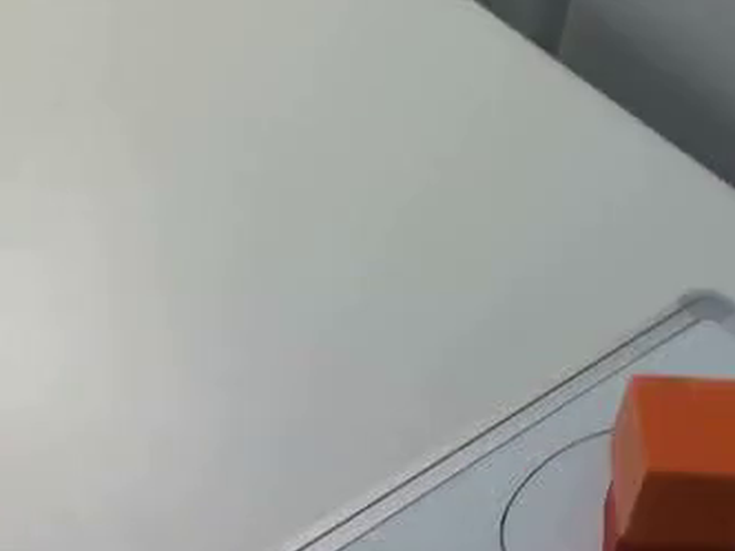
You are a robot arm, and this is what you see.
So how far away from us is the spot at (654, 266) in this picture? Depth: 75.8 centimeters.
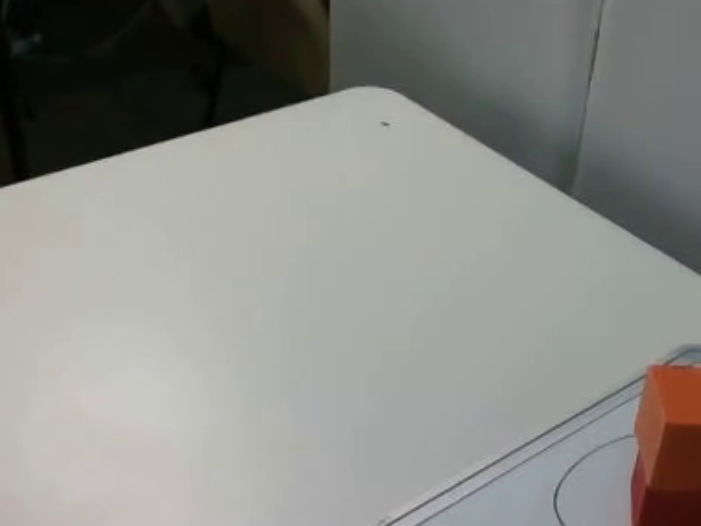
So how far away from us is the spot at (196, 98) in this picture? Depth: 290.4 centimeters.
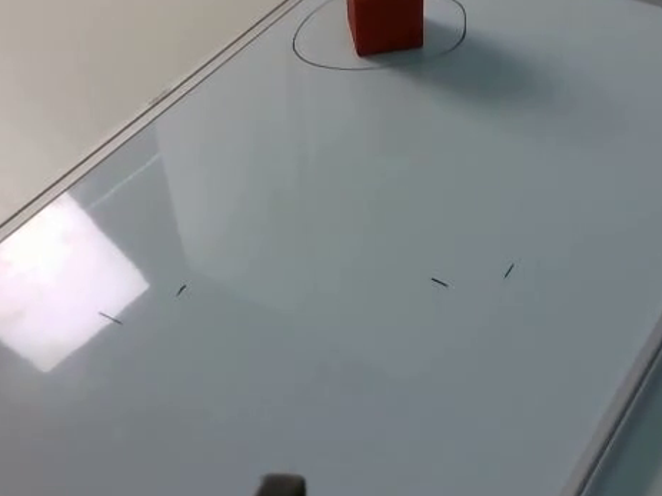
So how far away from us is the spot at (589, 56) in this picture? Depth: 64.6 centimeters.
